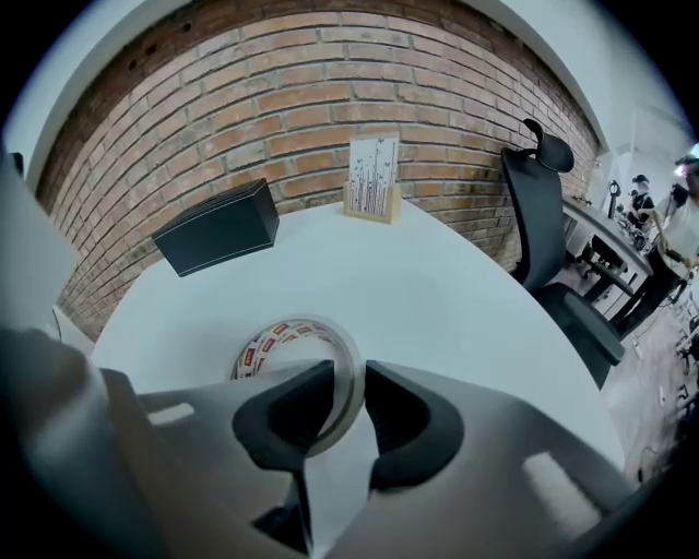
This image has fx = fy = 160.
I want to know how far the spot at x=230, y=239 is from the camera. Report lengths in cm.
22.1 centimeters or so.

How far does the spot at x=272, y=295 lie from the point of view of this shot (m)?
Looks like 0.175 meters.

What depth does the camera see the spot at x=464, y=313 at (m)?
Close to 0.131 meters.

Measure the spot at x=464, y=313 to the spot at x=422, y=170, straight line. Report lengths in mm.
They're about 528 millimeters apart.

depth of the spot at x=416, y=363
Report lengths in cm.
The camera is 10.9 centimeters from the spot at x=416, y=363.

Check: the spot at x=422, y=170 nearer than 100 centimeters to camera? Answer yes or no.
yes

